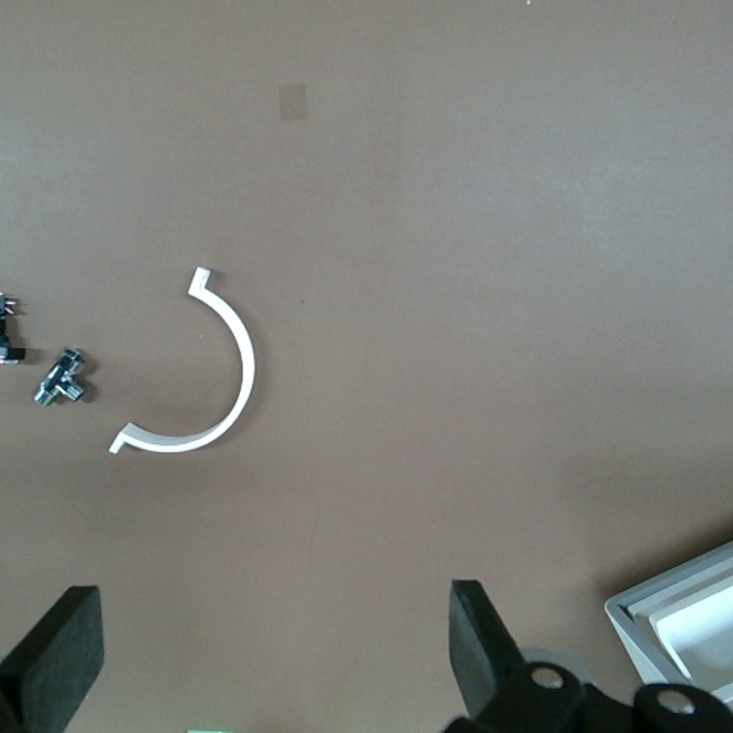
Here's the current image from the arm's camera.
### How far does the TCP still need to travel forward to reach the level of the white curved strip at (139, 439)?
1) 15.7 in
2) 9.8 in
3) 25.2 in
1)

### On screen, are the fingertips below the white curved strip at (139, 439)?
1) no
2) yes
2)

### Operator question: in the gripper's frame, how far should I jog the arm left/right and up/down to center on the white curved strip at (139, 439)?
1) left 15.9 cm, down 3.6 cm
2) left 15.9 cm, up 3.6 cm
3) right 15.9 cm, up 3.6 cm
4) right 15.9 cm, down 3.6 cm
1)

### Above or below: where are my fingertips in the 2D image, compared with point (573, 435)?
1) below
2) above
1)

